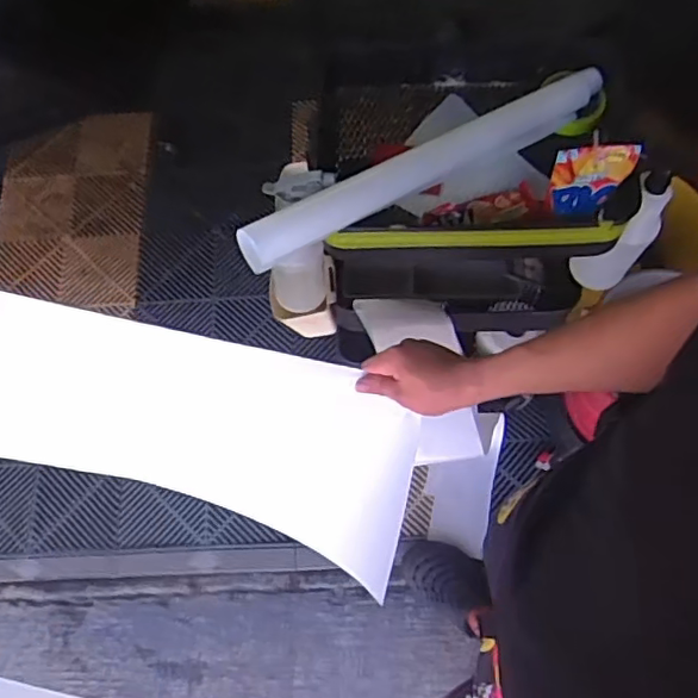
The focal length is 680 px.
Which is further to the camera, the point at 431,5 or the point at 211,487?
the point at 431,5

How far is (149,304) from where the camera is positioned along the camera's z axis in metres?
1.696

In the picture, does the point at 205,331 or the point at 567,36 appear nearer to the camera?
the point at 205,331

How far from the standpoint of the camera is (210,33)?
6.256 feet

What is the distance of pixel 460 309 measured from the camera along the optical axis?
1.182m

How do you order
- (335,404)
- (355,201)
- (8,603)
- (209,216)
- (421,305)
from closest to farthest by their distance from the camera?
(335,404)
(355,201)
(421,305)
(8,603)
(209,216)

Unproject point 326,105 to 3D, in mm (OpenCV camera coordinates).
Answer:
(-34, -373, 1044)

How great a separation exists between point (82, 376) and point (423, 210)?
515 mm

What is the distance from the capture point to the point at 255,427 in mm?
821

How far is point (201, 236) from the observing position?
1.774 meters

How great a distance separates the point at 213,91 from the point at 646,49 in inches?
47.79

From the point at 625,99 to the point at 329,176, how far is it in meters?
1.401

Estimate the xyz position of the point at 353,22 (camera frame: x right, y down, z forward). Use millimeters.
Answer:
(12, -910, 1897)

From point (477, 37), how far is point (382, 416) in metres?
1.574

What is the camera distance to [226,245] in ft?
5.752

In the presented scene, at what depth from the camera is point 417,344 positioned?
723 millimetres

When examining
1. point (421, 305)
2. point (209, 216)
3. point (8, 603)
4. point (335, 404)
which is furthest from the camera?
point (209, 216)

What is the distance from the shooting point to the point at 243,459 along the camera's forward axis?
852 mm

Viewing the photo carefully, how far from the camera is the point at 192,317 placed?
167.7 cm

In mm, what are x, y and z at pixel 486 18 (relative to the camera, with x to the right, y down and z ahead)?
(388, -933, 1925)

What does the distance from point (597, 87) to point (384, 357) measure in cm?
59.3

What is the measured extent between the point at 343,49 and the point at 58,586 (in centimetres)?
154.7

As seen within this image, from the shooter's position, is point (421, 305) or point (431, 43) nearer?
point (421, 305)
